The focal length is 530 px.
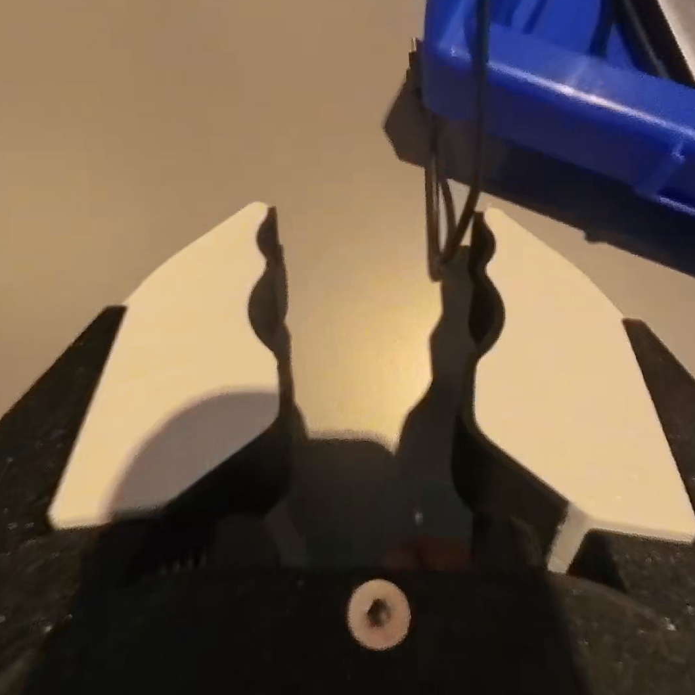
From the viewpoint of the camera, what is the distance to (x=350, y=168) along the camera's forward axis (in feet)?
0.55

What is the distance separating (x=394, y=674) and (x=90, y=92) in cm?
20.1

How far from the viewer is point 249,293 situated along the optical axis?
0.10 metres

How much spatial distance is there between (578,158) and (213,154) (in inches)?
4.59

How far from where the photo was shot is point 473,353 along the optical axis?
15.7cm

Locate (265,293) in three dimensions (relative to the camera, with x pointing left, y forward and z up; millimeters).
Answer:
(15, 101, 12)

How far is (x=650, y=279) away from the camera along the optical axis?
15.5 cm

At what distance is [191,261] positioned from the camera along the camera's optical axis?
0.329 feet

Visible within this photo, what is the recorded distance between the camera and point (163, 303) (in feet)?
0.30

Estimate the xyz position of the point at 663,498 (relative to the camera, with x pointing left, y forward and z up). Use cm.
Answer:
(-3.7, 6.5, -1.6)

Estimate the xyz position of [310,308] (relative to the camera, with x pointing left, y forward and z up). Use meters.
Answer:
(0.011, 0.163, 0.015)

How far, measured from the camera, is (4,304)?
0.562 feet

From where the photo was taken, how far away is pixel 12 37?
7.32 inches

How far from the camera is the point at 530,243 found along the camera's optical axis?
0.10 m
